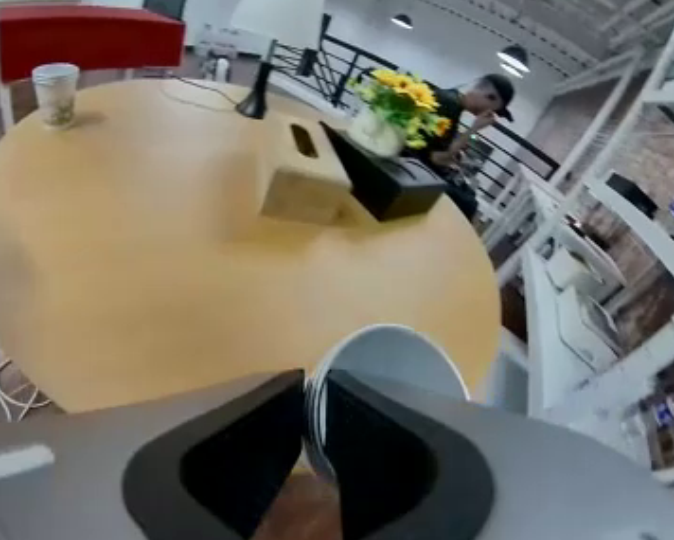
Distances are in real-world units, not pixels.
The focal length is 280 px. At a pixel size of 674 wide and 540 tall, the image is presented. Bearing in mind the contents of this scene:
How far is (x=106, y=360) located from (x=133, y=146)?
342 mm

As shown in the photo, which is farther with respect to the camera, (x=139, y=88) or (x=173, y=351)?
(x=139, y=88)

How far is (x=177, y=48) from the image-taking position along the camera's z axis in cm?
132.9

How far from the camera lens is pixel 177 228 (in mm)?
299

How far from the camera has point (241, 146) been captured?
0.486 metres

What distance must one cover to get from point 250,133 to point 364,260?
1.221ft

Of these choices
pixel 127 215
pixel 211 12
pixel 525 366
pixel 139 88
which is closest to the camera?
pixel 127 215

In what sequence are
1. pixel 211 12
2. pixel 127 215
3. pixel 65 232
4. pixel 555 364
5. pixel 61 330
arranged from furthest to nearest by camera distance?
1. pixel 211 12
2. pixel 555 364
3. pixel 127 215
4. pixel 65 232
5. pixel 61 330

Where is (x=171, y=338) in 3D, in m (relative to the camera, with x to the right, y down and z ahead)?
(-0.139, 0.061, 0.220)

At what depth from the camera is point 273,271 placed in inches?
12.52

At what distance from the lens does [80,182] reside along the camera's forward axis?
0.269 meters

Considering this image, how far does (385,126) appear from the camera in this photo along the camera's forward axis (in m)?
0.501

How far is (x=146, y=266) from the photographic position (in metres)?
0.251

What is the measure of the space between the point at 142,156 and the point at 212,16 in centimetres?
476.5

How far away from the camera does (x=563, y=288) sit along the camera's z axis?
2.976ft

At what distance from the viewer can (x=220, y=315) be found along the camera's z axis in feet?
0.838

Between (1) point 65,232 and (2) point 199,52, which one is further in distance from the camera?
(2) point 199,52

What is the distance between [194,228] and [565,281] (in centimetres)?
115.3

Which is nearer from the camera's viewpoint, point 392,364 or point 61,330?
point 392,364

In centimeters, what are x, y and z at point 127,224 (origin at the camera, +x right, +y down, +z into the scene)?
(-23.3, -4.5, 27.0)

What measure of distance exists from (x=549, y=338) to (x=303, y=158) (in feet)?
2.633

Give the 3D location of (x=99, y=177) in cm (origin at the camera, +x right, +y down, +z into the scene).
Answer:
(-30.9, -11.3, 29.0)

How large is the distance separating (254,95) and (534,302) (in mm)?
1011
